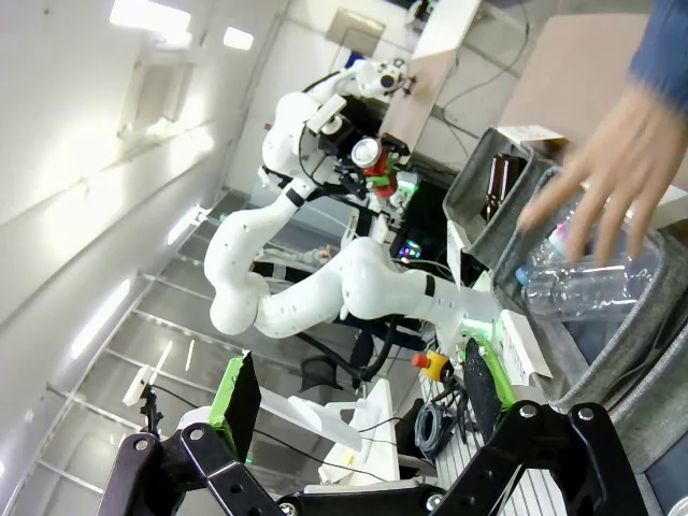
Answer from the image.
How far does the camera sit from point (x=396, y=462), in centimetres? I'd say 91.6 cm.
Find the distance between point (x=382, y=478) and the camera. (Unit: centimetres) Approximately 92.1 cm.
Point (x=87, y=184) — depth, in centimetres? 209.1 cm from the camera.
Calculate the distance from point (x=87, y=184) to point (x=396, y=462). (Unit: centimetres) Just about 235.6 cm.
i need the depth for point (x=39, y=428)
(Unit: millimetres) 1923 mm.
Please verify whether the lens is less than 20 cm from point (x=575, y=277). No.
